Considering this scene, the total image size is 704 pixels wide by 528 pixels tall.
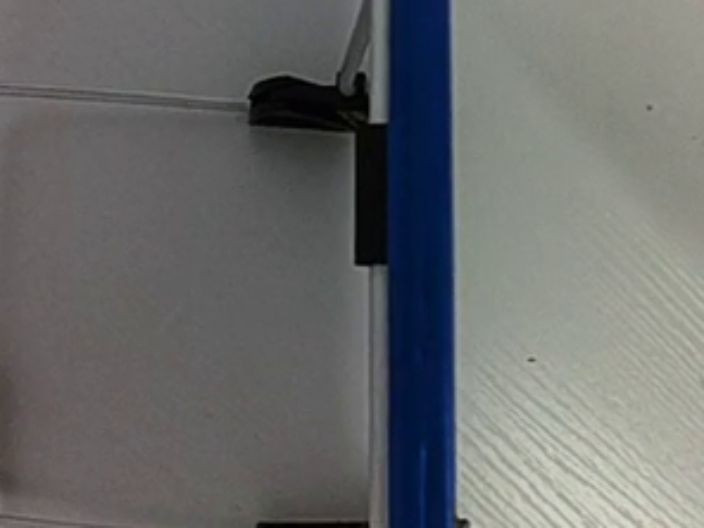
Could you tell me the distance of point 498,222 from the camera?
307 mm

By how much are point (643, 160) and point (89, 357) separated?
0.231 meters

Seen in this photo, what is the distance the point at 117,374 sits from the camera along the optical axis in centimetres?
27.9

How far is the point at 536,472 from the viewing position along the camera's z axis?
297 millimetres

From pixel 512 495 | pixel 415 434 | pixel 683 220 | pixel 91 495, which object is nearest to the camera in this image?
pixel 415 434

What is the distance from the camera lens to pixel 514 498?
0.969 feet

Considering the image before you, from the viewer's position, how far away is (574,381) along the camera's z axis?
0.998 ft

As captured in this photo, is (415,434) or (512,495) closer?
(415,434)

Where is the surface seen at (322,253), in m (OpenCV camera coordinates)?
(-0.011, -0.004, 0.295)

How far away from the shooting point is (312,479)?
28.5 cm

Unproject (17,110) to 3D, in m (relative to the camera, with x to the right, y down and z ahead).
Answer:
(-0.127, -0.054, 0.284)

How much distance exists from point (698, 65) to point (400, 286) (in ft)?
1.009

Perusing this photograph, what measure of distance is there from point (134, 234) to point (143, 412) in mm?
63

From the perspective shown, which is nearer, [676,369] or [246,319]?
[246,319]

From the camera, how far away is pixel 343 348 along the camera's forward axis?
11.52 inches

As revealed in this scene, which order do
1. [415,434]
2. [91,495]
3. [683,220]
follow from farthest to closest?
1. [683,220]
2. [91,495]
3. [415,434]

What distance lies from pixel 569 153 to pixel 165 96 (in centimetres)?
16.0

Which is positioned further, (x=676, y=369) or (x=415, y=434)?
(x=676, y=369)

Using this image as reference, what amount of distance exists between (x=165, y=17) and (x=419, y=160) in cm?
24.8

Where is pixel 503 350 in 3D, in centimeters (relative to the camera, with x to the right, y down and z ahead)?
(5.6, 3.3, 30.1)

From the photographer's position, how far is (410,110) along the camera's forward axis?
7.7 cm

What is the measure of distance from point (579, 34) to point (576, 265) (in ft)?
0.323

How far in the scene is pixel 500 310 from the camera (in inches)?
11.92
